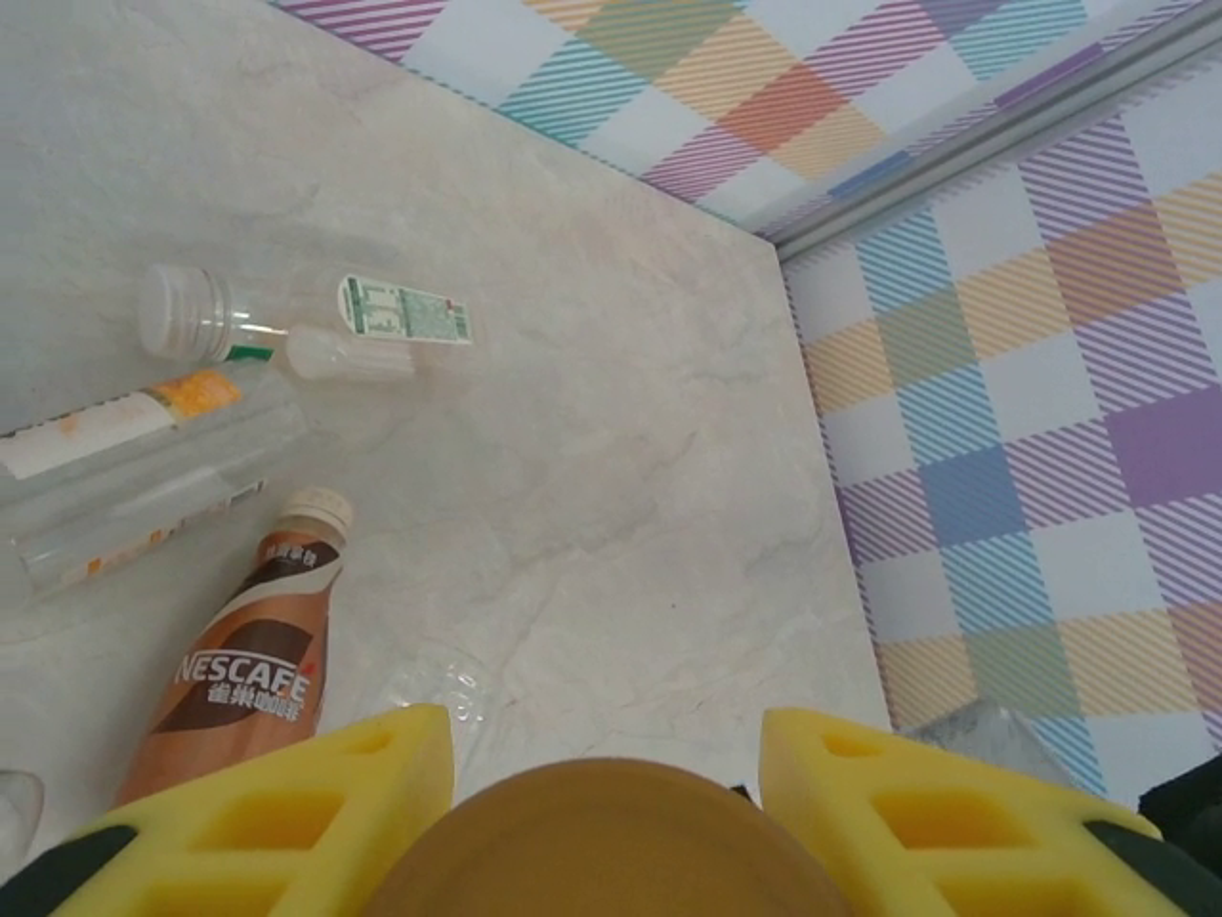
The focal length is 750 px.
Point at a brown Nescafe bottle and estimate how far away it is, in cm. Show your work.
Pixel: (243, 696)
Endpoints: (201, 635), (321, 698)
Apparent size = sqrt((321 - 201)^2 + (698 - 635)^2) = 136 px
Physical size: about 5.2 cm
Depth = focal length * physical size / apparent size = 750 * 5.2 / 136 = 28.7 cm
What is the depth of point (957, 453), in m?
0.767
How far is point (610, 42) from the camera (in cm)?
54.2
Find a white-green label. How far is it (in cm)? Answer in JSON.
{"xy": [379, 310], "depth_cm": 36.4}
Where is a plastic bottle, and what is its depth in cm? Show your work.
Pixel: (100, 482)
Endpoints: (107, 401), (164, 539)
Apparent size = sqrt((164 - 107)^2 + (539 - 401)^2) = 149 px
Physical size: about 5.5 cm
Depth = focal length * physical size / apparent size = 750 * 5.5 / 149 = 27.7 cm
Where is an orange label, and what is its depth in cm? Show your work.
Pixel: (201, 392)
Endpoints: (164, 404), (231, 383)
Apparent size = sqrt((231 - 164)^2 + (404 - 383)^2) = 70 px
Physical size: about 2.7 cm
Depth = focal length * physical size / apparent size = 750 * 2.7 / 70 = 28.9 cm
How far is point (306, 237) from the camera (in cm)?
41.4
